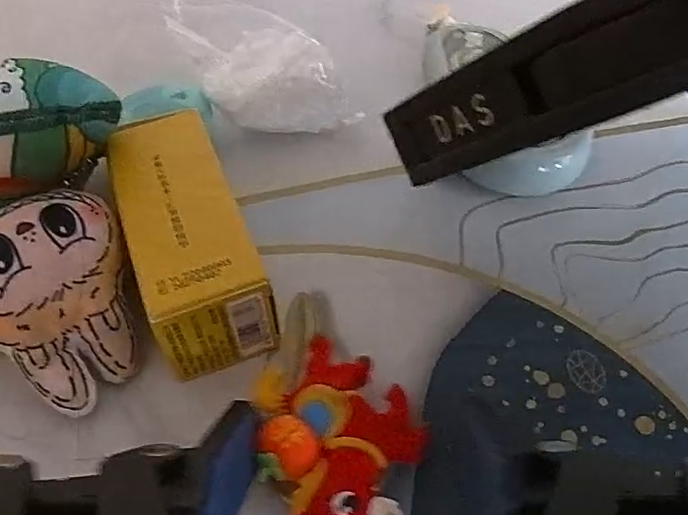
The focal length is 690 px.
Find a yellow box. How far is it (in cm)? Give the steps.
Location: (197, 264)
Edges: (131, 262), (243, 223)
Size in pixels = √((243 - 131)² + (262 - 223)²) = 119 px
Actual size ≈ 3.0 cm
Depth = focal length · actual size / size in pixels = 690 · 3.0 / 119 = 17.4 cm
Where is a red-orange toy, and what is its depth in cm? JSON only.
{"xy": [326, 438], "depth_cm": 15.0}
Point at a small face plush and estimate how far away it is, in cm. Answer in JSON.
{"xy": [33, 276], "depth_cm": 15.7}
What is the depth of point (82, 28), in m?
0.287
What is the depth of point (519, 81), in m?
0.112
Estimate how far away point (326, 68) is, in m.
0.224
